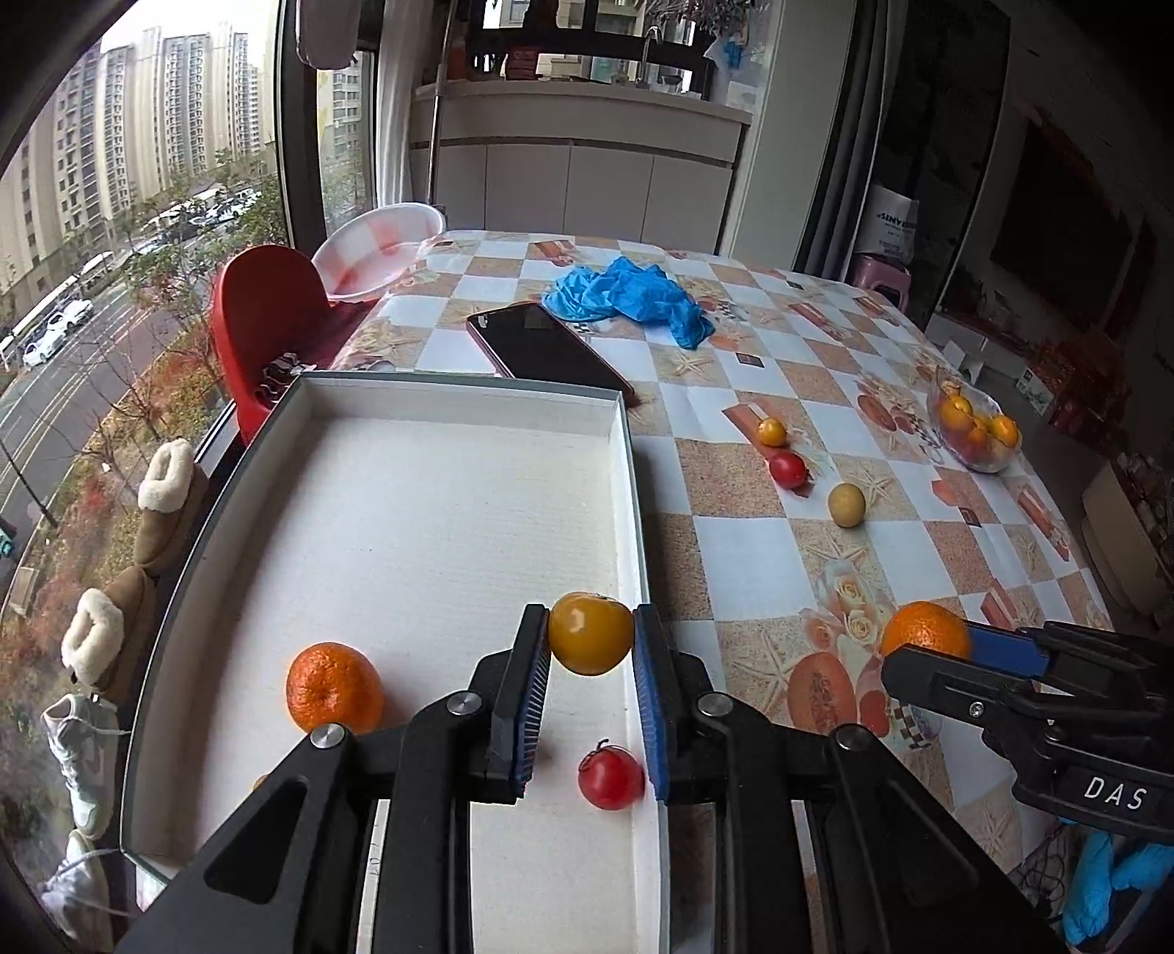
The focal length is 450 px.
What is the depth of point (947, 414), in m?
0.324
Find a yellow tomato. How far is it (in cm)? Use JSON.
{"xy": [588, 627], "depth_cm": 11.0}
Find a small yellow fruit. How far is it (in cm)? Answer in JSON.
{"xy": [845, 501], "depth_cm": 24.9}
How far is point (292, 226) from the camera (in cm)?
87.2
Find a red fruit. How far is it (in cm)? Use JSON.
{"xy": [789, 468], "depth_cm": 26.6}
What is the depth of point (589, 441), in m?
0.280
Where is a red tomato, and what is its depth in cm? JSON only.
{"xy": [609, 773], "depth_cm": 14.0}
